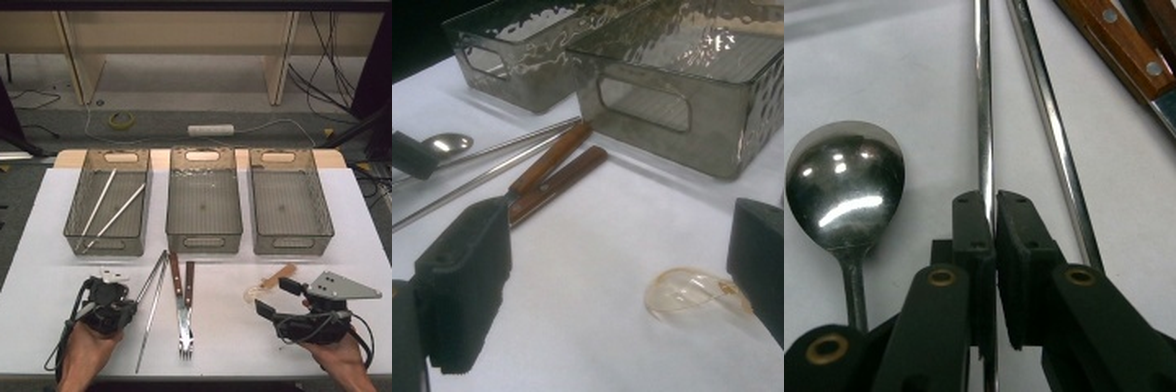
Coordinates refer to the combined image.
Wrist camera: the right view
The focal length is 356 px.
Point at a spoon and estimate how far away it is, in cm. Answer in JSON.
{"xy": [843, 185], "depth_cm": 10.8}
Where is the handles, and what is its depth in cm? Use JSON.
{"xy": [1144, 56], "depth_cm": 13.5}
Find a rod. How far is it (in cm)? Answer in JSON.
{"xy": [984, 98], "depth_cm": 13.6}
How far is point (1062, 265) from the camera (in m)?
0.071
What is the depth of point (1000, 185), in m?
0.127
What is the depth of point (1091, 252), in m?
0.123
